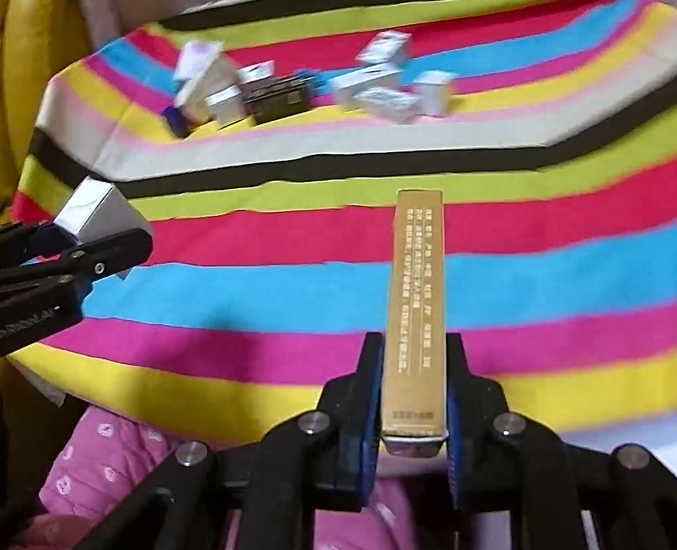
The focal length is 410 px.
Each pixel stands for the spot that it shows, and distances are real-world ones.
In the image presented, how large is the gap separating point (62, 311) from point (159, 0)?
735 millimetres

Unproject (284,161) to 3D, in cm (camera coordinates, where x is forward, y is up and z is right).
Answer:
(44.7, 12.6, -6.3)

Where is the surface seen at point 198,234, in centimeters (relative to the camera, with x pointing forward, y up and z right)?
(39.5, 3.8, -14.2)

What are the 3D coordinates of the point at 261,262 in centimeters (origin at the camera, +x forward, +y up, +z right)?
(34.9, 1.0, -6.6)

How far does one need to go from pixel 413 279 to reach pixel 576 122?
372mm

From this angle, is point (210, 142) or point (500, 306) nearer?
point (500, 306)

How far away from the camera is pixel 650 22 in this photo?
305 millimetres

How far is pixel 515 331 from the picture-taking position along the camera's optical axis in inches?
9.98

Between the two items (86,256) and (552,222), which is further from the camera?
(552,222)

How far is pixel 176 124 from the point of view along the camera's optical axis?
20.84 inches

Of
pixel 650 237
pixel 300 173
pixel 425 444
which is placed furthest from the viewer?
pixel 300 173

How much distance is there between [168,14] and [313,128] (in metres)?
0.46

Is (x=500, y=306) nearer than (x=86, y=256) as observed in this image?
No

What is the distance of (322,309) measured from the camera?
0.30 m

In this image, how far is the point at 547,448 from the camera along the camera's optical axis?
6.7cm

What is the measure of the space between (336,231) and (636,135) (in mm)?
298

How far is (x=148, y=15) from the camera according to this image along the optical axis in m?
0.62

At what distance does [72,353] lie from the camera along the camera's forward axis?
33.4 centimetres

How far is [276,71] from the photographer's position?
604mm

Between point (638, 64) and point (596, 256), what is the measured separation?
0.834 ft

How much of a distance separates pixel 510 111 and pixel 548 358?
31.7 cm

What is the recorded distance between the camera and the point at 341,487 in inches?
2.73

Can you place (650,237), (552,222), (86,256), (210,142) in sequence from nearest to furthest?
(86,256)
(650,237)
(552,222)
(210,142)
